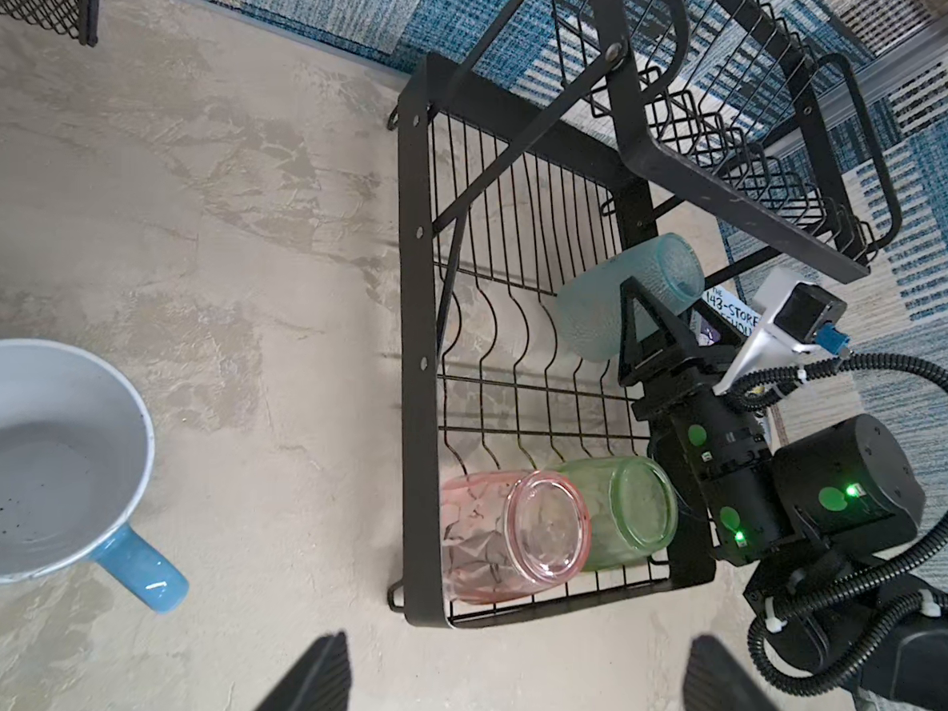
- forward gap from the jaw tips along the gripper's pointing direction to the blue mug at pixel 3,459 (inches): 6
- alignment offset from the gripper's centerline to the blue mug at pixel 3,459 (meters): 0.25 left / 0.07 down
